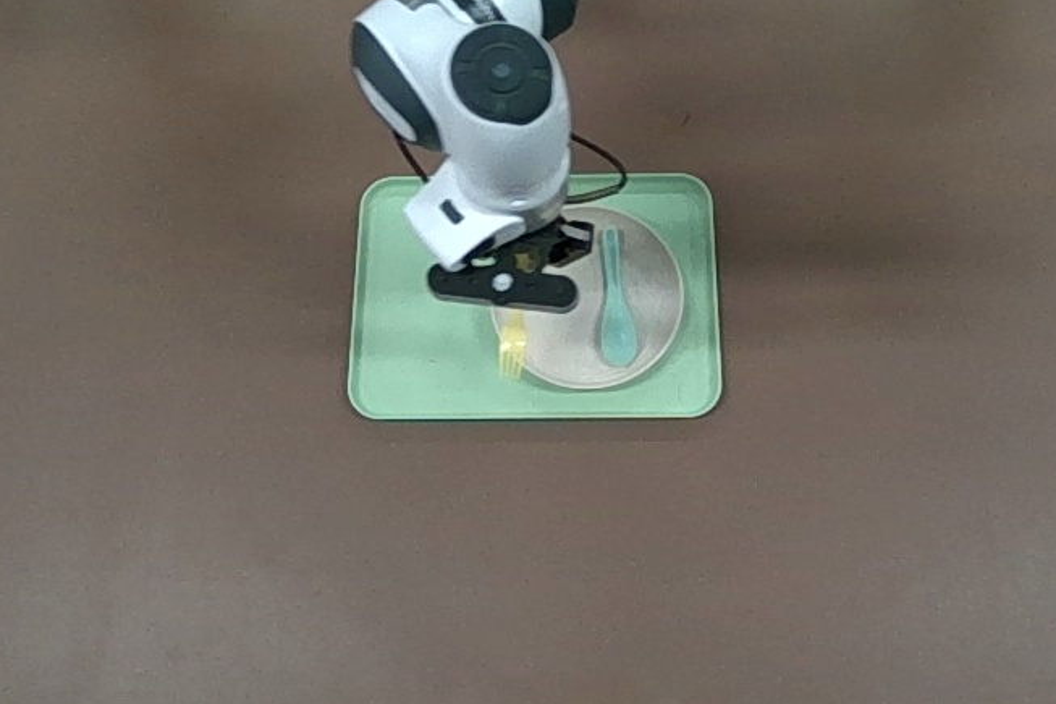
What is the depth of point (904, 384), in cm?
109.3
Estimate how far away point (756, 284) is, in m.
1.13
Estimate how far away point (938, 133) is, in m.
1.19
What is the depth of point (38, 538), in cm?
105.2
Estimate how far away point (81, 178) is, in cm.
119.4
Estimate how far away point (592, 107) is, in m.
1.21
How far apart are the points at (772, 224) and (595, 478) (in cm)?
33.6
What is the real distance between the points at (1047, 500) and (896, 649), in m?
0.21
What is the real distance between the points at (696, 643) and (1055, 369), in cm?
46.3
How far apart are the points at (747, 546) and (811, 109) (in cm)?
48.9
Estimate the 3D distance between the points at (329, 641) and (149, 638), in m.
0.17
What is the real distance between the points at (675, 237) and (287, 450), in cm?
46.0
